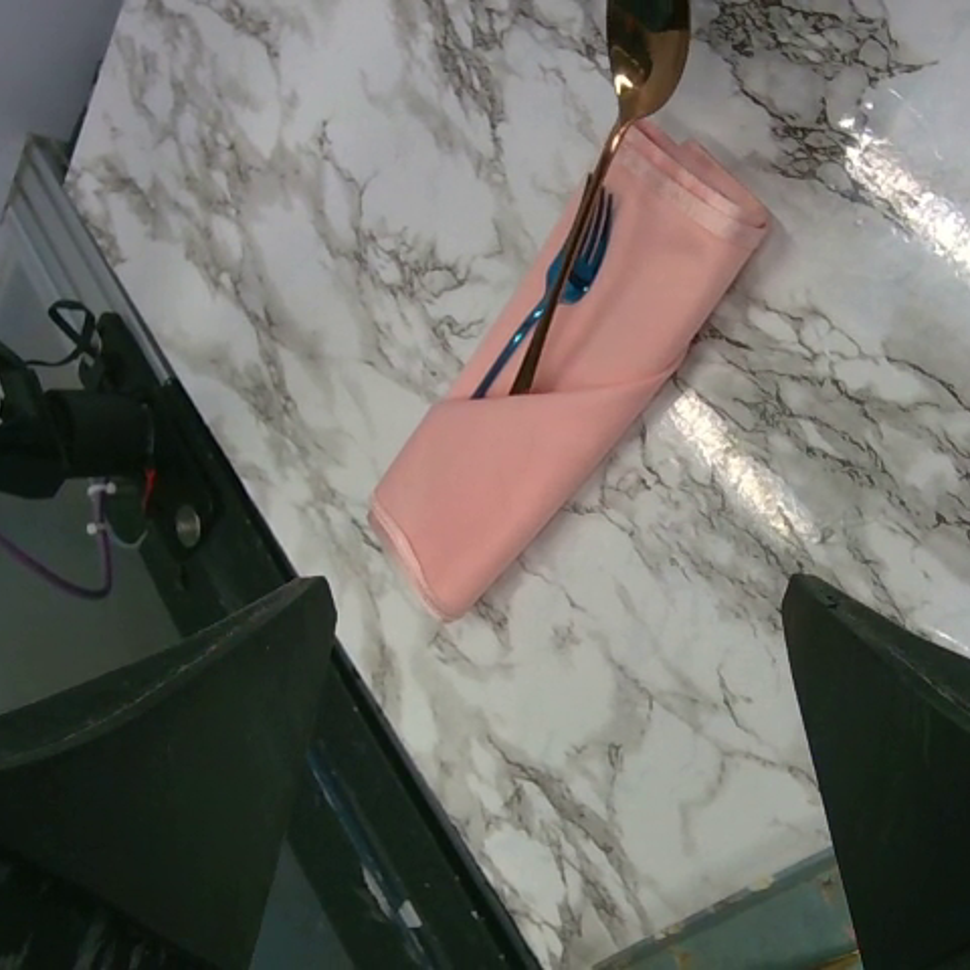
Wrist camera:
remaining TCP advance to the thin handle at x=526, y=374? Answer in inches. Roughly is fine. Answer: roughly 8 in
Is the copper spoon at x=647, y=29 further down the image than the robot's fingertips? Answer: no
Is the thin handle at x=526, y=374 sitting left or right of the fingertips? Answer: left
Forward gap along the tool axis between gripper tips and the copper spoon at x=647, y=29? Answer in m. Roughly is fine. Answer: roughly 0.20 m
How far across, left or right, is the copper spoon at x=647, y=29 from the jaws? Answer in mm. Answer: right by 27 mm
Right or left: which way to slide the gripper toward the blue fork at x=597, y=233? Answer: right
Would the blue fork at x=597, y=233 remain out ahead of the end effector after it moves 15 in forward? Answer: no
